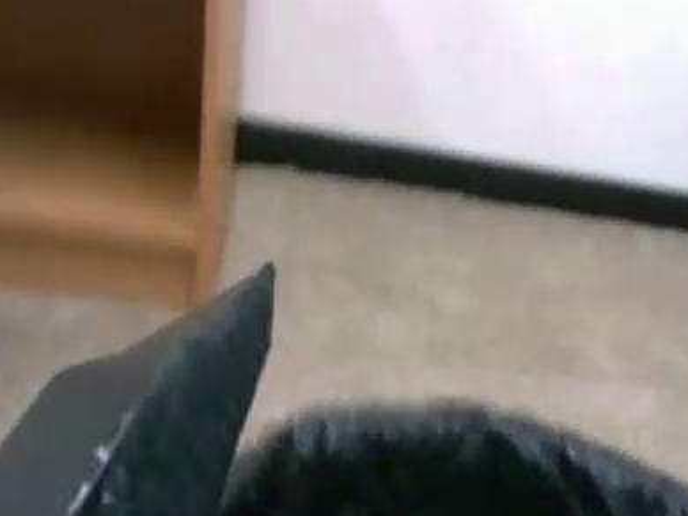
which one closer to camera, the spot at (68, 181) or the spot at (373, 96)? The spot at (68, 181).
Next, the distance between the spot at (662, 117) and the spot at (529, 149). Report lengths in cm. 19.8 cm.
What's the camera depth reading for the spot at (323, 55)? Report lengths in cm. 116.9 cm.
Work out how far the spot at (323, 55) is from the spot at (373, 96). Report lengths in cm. 7.5 cm.
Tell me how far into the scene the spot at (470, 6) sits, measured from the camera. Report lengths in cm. 114.7 cm.
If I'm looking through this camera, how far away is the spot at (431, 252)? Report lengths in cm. 108.5 cm.
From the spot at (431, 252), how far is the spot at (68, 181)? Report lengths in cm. 40.4 cm.
